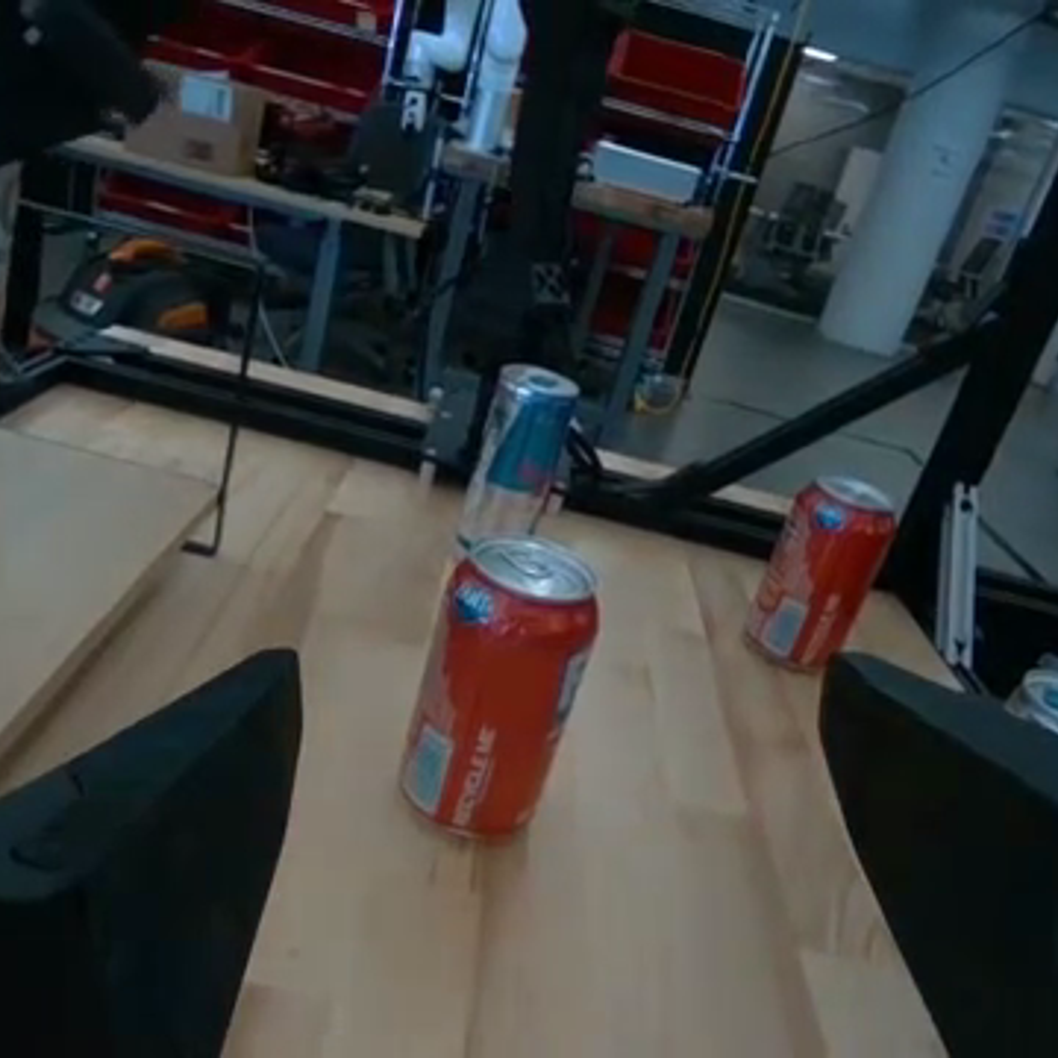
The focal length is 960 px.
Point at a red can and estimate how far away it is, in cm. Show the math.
Position in the image: (836, 533)
Edge pixels: (780, 662), (860, 483)
Size in pixels = √((860 − 780)² + (662 − 483)²) = 196 px
Actual size ≈ 12.9 cm
Distance = focal length × actual size ÷ size in pixels = 960 × 12.9 ÷ 196 = 63.2 cm
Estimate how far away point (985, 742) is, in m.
0.083
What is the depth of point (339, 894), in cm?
37.1
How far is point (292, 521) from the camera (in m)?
0.652
